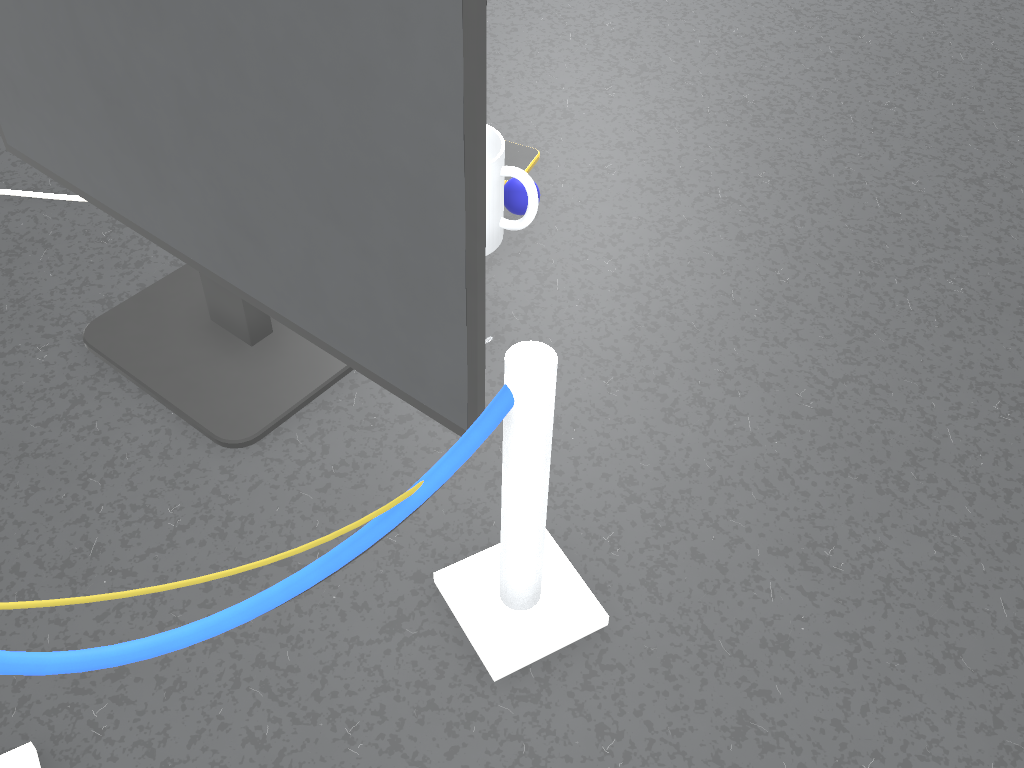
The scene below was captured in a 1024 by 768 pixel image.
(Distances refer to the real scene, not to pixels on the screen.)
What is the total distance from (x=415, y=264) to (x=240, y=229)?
19.3 centimetres

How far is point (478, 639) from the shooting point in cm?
71.2

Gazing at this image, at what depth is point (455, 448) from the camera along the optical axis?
59.4 cm

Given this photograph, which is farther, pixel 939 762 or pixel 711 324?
pixel 711 324

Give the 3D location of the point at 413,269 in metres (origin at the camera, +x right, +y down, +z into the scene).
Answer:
(-0.064, -0.074, 0.675)

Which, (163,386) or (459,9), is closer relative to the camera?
(459,9)

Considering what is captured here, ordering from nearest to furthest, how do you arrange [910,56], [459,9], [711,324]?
1. [459,9]
2. [711,324]
3. [910,56]

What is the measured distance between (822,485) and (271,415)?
0.451 metres

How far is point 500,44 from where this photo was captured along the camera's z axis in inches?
52.64

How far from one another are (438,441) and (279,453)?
0.423 feet

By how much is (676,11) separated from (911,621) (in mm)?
950

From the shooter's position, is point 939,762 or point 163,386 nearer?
point 939,762

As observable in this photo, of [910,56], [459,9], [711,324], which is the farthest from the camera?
[910,56]

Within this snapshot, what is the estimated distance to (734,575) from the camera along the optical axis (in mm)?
772

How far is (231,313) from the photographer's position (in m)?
0.907

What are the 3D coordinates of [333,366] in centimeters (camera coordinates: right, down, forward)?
(-15.5, -1.5, 90.3)

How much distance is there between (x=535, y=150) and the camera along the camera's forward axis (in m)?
1.151

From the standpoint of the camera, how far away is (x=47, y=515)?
0.797m

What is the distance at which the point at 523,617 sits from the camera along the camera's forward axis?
72.5cm

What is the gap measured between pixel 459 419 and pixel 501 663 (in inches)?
6.71

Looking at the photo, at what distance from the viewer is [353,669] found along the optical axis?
0.711 m

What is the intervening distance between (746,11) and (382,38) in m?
0.985

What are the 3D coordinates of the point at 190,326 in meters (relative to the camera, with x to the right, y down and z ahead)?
(-0.288, -0.052, 0.935)
